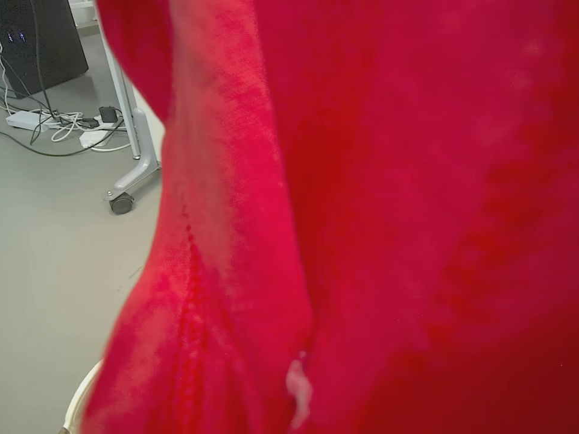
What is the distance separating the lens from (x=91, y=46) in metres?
2.03

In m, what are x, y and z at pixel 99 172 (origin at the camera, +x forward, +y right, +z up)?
(0.956, -0.650, 0.152)

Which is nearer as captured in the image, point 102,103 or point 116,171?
point 116,171

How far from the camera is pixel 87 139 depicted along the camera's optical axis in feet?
3.60

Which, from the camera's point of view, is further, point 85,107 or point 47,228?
point 85,107

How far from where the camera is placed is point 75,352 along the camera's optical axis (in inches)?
20.57

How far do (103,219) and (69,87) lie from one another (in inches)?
50.19

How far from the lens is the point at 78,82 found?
5.212 feet

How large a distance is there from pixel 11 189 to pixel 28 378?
0.68 metres

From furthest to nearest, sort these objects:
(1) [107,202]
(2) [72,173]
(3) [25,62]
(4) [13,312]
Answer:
(3) [25,62], (2) [72,173], (1) [107,202], (4) [13,312]

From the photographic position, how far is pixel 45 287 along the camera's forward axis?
0.62 m

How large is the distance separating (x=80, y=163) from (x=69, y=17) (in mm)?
1202

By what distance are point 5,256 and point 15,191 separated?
30.0cm

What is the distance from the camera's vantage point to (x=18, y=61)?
1.27 meters

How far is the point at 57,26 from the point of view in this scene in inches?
58.29

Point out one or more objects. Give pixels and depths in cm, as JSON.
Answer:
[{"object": "dark computer tower", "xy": [29, 41], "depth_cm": 128.6}, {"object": "power strip", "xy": [27, 119], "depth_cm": 117.9}]

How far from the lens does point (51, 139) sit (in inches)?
42.70

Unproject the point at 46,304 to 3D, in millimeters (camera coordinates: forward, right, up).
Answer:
(587, -525, -190)
